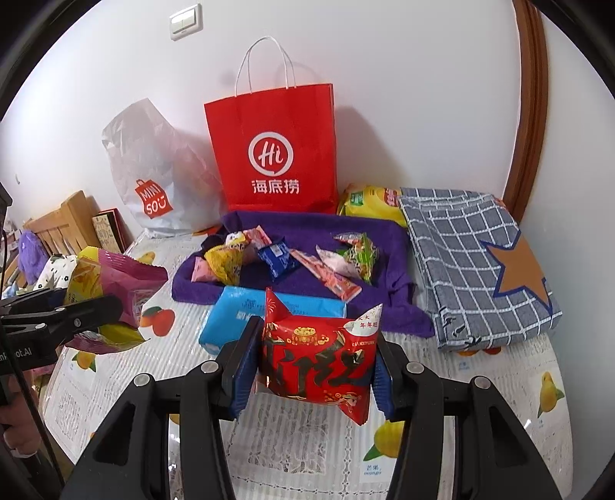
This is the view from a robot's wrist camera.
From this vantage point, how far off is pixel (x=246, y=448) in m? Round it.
The depth is 0.18 m.

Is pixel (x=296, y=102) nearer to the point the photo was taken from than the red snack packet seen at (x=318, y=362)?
no

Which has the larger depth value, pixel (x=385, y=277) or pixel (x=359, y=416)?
Pixel (x=385, y=277) is farther.

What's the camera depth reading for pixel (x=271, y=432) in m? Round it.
0.20 m, roughly.

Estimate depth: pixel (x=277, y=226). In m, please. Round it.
Around 0.46 m.

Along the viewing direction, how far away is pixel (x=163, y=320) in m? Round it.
Somewhere near 0.31 m.

